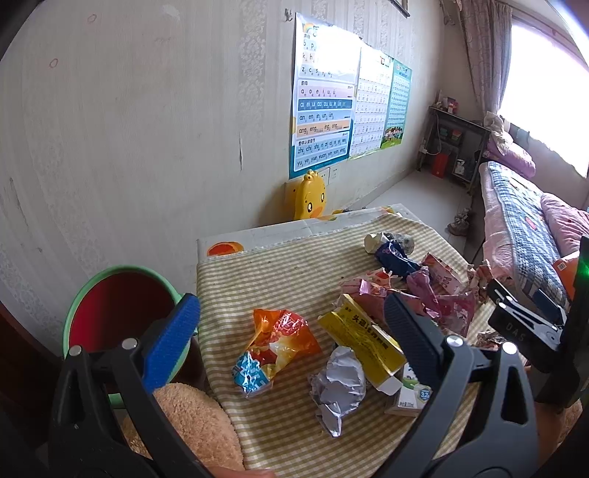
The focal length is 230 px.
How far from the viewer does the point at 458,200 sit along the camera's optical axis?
5.463ft

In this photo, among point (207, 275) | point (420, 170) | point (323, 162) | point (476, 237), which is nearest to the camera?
point (207, 275)

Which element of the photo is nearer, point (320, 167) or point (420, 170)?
point (320, 167)

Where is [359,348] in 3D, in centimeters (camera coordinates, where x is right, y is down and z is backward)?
(7.6, 13.1, -22.3)

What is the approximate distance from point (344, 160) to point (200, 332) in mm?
947

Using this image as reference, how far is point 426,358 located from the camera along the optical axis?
0.203ft

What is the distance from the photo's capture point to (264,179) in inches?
27.69

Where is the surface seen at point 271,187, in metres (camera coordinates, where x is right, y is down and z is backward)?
(-0.070, -0.146, -0.743)

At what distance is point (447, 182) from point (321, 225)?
2.218 meters

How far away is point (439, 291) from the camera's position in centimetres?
34.8

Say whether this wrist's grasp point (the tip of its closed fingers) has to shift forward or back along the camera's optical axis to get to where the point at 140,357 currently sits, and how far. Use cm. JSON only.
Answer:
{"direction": "back", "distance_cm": 7.3}

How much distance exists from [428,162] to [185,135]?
96.28 inches

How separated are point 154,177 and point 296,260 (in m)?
0.366

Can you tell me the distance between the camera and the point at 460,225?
4.029 ft

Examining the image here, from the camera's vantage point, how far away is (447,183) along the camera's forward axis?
194.2 cm

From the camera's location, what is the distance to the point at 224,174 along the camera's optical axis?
22.96 inches

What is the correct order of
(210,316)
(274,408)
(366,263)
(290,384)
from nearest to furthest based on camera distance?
(274,408), (290,384), (210,316), (366,263)

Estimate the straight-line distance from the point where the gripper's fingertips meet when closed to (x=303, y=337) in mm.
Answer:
164

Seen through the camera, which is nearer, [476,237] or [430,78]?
[476,237]

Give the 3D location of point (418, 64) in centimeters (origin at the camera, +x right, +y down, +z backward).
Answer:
(91.6, -122.1, -112.0)

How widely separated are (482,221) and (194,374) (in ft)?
5.827

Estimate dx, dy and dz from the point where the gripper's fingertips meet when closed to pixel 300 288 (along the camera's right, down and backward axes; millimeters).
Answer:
(12, 55, -224)

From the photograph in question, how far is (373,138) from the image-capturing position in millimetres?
1112

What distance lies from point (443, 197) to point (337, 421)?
80.95 inches

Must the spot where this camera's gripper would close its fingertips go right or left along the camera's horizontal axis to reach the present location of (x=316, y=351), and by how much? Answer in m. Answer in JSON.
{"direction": "right", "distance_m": 0.031}

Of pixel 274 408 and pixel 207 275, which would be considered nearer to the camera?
pixel 274 408

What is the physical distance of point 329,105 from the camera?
0.743m
